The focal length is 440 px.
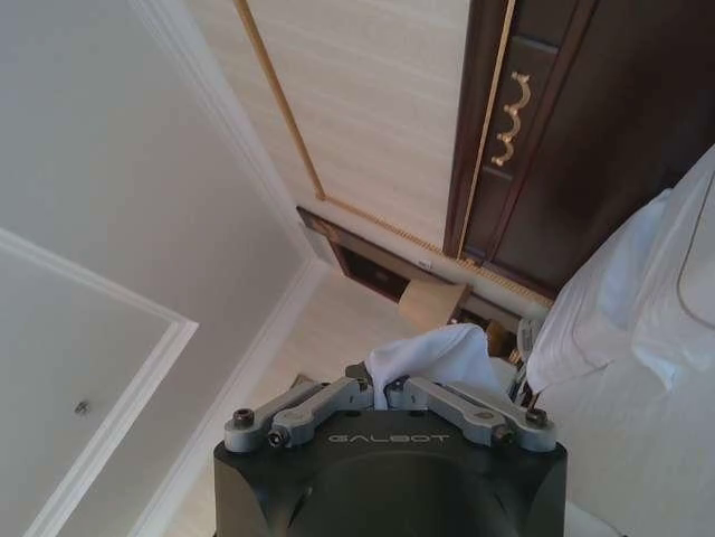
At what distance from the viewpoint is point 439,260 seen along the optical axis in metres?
2.343

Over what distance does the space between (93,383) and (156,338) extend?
1.476 ft

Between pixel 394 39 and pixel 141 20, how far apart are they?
3.664 ft

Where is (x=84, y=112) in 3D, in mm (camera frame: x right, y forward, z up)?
(-1007, 1632, 595)

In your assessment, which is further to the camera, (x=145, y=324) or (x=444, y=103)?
(x=145, y=324)

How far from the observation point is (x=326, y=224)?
2.852 m

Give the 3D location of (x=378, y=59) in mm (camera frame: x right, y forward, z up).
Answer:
(74, 1246, 602)

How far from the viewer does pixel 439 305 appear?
229.9cm

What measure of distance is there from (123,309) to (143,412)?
32.14 inches

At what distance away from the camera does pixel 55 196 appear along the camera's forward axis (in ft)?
5.509

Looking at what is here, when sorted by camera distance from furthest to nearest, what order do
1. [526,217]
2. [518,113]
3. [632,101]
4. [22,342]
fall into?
[22,342]
[526,217]
[518,113]
[632,101]

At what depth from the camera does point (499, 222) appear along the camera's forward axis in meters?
1.572

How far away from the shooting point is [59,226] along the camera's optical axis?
68.94 inches

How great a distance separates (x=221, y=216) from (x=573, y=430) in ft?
7.217

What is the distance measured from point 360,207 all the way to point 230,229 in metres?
0.956

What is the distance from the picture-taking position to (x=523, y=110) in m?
1.051

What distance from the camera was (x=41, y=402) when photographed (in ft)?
7.291

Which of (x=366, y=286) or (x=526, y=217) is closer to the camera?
(x=526, y=217)

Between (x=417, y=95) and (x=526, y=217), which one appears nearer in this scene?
(x=417, y=95)

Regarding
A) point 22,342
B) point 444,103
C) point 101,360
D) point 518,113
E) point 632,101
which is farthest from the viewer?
point 101,360

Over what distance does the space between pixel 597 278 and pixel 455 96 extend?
614 mm

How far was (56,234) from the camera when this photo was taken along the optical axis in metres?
1.756

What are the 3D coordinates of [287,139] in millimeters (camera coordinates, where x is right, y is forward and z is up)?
(-304, 2061, 619)
